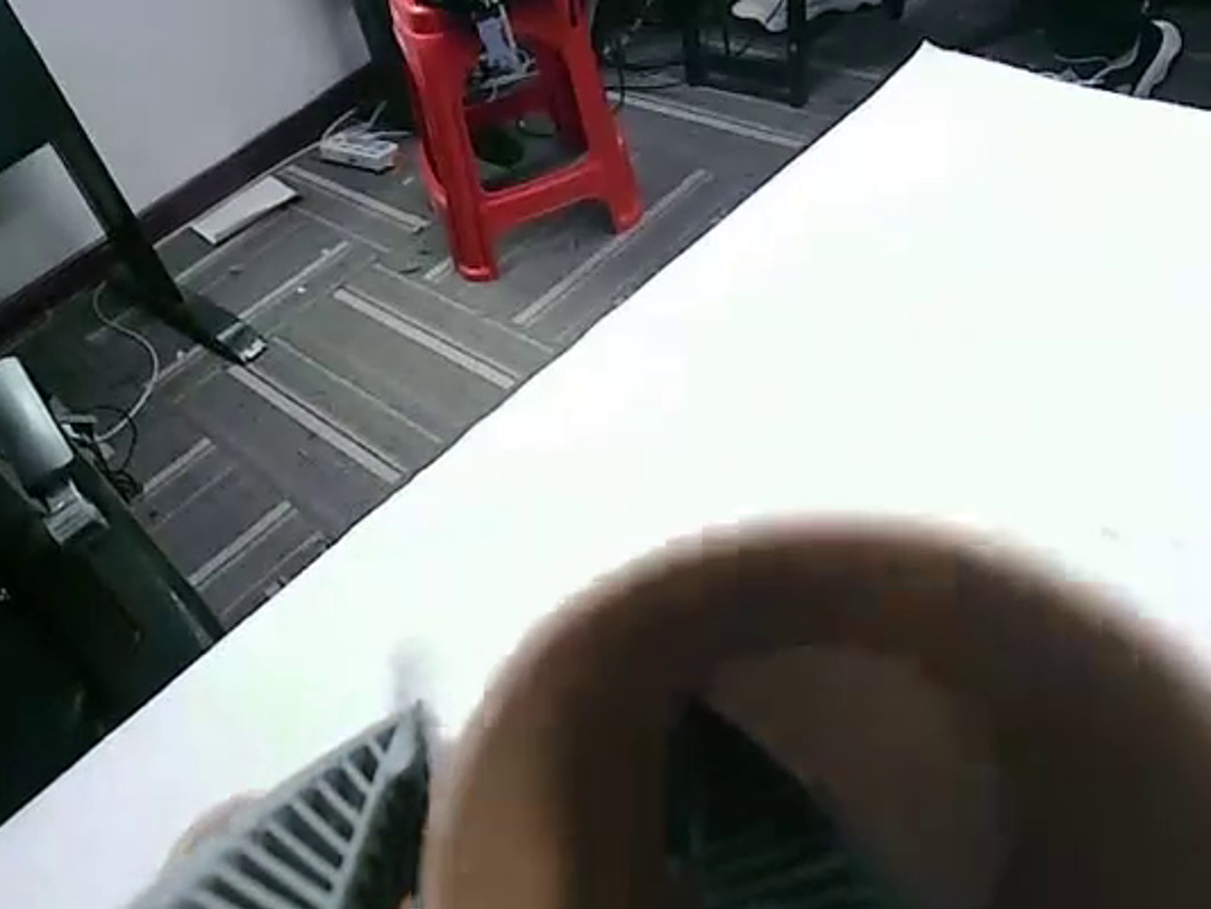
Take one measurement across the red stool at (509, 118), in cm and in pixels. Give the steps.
Physical size ≈ 26.1 cm
Edge pixels: (423, 145), (603, 90)
Size in the image = sqrt((603 - 423)^2 + (145 - 90)^2) = 188 px
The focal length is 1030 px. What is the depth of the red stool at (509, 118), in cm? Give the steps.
Depth = focal length * physical size / size in the image = 1030 * 26.1 / 188 = 143.0 cm
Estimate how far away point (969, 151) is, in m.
0.421
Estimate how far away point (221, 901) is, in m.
0.092
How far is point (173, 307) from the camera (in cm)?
167.8
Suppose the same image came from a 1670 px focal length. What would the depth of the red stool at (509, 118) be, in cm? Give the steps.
Depth = focal length * physical size / size in the image = 1670 * 26.1 / 188 = 231.8 cm
